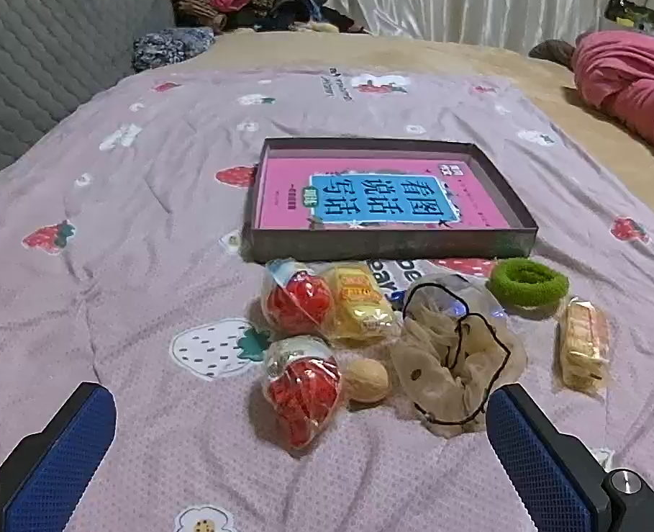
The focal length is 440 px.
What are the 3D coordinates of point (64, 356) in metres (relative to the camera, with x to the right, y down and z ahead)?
(-0.206, 0.073, 0.302)

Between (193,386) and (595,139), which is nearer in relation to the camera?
(193,386)

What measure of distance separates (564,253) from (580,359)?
0.181m

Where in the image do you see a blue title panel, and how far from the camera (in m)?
(368, 196), 0.532 m

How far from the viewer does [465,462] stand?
248 millimetres

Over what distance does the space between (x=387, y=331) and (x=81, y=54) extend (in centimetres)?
103.6

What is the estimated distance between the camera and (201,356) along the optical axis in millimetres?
319

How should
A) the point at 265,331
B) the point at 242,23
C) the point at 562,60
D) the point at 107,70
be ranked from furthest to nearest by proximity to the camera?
the point at 242,23
the point at 562,60
the point at 107,70
the point at 265,331

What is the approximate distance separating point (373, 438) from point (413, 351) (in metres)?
0.063

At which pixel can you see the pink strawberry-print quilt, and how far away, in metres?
[96, 282], 0.376 metres

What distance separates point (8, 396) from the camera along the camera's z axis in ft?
0.855

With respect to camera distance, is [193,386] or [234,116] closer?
[193,386]

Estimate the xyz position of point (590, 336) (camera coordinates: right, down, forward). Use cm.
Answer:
(20.9, 5.6, 30.5)

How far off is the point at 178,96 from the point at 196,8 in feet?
3.580

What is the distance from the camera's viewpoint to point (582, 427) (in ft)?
0.870

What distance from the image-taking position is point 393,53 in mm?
1316

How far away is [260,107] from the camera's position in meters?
0.754

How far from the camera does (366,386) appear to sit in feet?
0.955

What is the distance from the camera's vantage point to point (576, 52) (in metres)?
0.995
